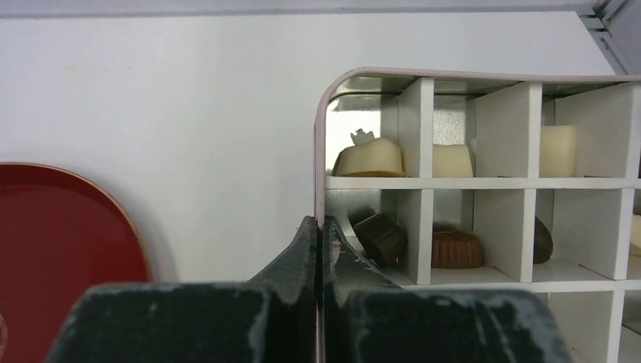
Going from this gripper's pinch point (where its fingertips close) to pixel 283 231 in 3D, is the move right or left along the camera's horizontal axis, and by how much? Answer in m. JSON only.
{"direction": "left", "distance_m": 0.036}

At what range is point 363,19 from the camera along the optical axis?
1.412 ft

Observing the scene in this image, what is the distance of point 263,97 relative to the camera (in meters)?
0.364

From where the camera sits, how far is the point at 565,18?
0.451 m

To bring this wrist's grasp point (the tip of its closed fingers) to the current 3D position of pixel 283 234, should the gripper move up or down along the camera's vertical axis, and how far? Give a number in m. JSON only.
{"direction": "down", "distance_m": 0.028}

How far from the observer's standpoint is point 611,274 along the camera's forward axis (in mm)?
146

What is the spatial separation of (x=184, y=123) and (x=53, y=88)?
0.522 feet

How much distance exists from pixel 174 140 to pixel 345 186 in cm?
26.3

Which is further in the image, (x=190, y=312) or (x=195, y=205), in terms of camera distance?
(x=195, y=205)

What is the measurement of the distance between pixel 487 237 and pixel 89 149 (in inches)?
14.30

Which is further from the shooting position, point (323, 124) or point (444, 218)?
point (444, 218)

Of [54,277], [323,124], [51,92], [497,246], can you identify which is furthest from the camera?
[51,92]

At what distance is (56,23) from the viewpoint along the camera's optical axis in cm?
40.4

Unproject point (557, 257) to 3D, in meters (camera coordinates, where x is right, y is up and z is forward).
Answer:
(0.123, -0.040, 0.172)

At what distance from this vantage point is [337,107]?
0.555ft

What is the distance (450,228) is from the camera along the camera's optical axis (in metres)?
0.175

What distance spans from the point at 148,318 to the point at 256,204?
0.279m

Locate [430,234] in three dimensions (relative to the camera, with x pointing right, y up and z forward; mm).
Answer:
(45, -22, 141)

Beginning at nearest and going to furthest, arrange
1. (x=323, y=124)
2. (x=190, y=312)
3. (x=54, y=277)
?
(x=190, y=312) → (x=323, y=124) → (x=54, y=277)

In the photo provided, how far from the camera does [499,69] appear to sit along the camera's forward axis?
0.399 m

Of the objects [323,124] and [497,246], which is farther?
[497,246]

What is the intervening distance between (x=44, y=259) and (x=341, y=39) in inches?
15.01

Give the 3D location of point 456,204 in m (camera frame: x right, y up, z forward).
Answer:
(0.071, -0.012, 0.176)

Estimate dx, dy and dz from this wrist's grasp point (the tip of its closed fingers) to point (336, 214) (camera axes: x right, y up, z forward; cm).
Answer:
(0.8, 0.2, 2.0)

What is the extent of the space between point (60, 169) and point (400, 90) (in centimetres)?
29.9

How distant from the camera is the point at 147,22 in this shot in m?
0.412

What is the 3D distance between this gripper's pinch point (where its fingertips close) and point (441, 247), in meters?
0.060
